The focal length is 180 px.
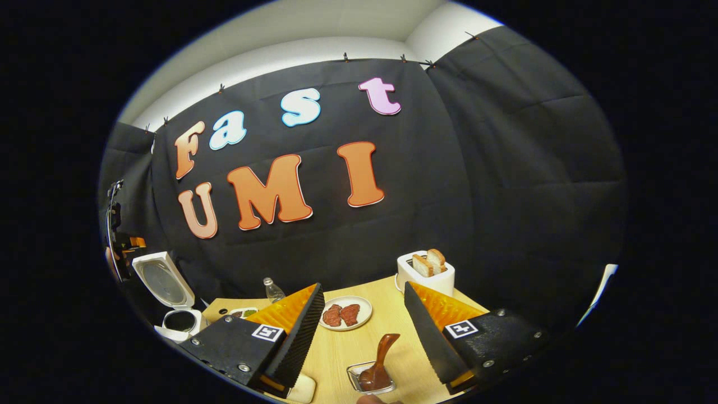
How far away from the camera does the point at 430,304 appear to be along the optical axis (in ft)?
0.325

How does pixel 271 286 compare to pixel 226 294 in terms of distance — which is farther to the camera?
pixel 226 294

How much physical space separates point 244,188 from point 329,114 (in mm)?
581

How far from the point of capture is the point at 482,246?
82.8 centimetres

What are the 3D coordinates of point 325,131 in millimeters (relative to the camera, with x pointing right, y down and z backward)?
(-164, -406, -776)

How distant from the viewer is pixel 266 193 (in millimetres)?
741

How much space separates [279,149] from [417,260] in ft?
2.539

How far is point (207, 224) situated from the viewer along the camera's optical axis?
70.0 centimetres

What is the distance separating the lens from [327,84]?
75.6 centimetres

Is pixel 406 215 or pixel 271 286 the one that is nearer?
pixel 271 286

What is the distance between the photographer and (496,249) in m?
0.710

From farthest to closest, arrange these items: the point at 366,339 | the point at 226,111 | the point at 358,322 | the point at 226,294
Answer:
the point at 226,294
the point at 226,111
the point at 358,322
the point at 366,339

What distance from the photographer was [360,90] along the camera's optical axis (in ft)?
2.595

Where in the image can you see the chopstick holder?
(362, 368)

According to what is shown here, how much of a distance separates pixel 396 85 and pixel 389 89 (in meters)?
0.080

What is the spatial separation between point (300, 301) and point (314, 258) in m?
0.753

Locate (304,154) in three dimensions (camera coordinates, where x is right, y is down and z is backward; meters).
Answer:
(-0.253, -0.268, -0.764)

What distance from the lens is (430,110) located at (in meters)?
0.875
